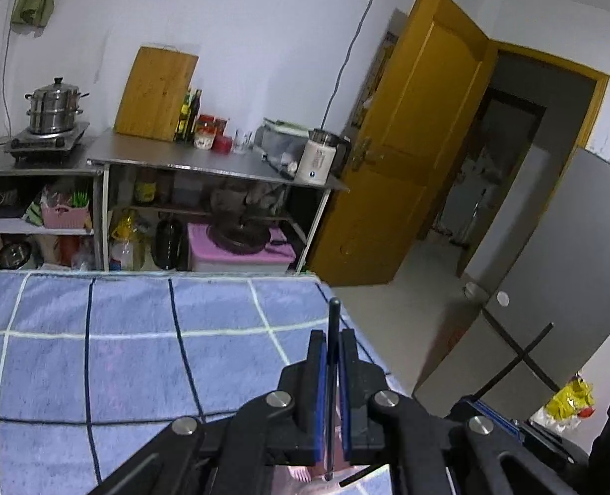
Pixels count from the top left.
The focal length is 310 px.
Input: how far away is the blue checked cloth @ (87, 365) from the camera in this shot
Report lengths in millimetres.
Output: It's about 341 millimetres away.
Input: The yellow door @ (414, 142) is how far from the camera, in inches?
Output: The yellow door @ (414, 142) sits about 63 inches away.
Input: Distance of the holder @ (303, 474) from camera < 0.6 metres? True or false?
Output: true
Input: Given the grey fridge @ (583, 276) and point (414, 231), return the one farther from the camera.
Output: Probably point (414, 231).
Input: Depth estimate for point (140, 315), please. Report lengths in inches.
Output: I'd say 18 inches.
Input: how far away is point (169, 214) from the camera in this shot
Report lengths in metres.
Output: Close to 1.51 metres.
